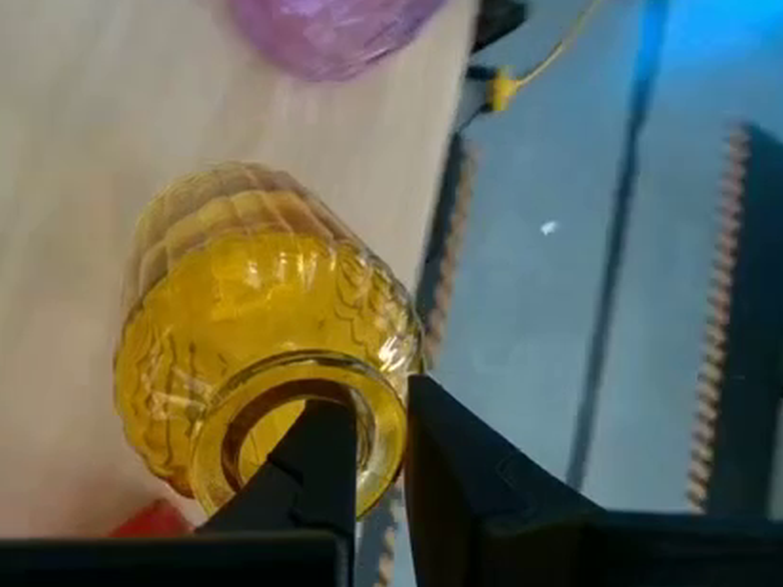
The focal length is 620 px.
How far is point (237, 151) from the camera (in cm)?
21.3
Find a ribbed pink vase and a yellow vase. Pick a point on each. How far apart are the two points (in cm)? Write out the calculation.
Ribbed pink vase: at (330, 12), depth: about 19.2 cm
Yellow vase: at (271, 319), depth: about 10.4 cm
Offset in the image plane: about 9.4 cm
Depth offset = 19.2 - 10.4 = 8.8 cm
Straight-line distance = sqrt(offset in the image plane^2 + depth offset^2) = sqrt(9.4^2 + 8.8^2) = 12.9 cm
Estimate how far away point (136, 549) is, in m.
0.035
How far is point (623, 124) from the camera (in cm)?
183.3
